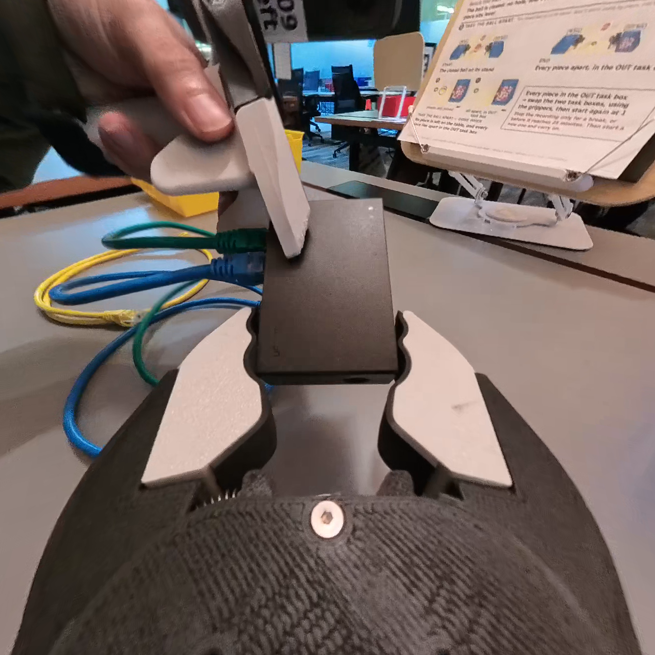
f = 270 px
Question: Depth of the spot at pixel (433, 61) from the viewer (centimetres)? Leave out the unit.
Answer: 40.5

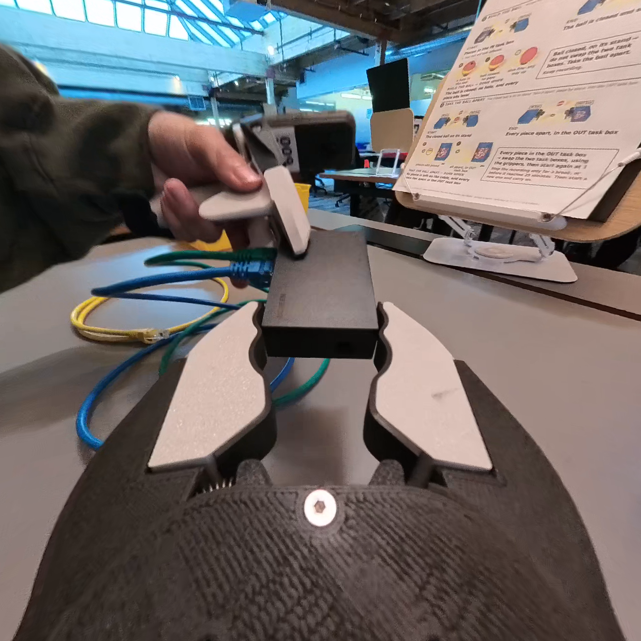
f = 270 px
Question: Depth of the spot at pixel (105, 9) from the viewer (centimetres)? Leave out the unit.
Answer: 455.3

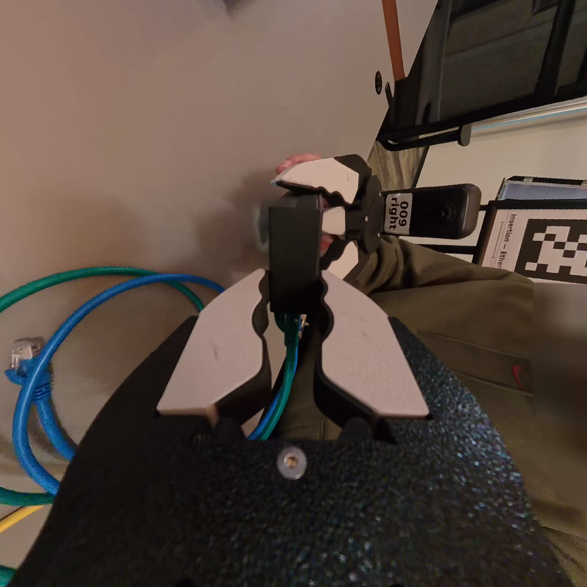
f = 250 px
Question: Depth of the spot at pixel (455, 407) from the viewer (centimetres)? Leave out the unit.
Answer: 6.3

